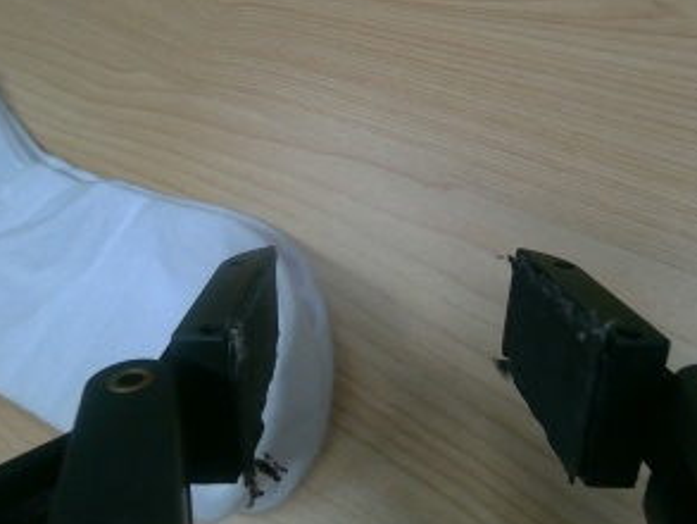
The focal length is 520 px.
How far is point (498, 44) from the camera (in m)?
0.192
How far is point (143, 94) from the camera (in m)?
0.226
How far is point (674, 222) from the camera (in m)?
0.150
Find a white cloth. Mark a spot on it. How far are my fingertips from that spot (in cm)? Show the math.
Where the fingertips would meet: at (382, 296), depth ≈ 11.2 cm
White cloth: at (29, 275), depth ≈ 19.4 cm
Ahead = object depth − fingertip depth = 19.4 − 11.2 = 8.2 cm
Right of the fingertips ≈ -12.6 cm
Down from the fingertips ≈ -0.3 cm
Distance = √(ahead² + right² + down²) = √(8.2² + (-12.6)² + (-0.3)²) = 15.0 cm
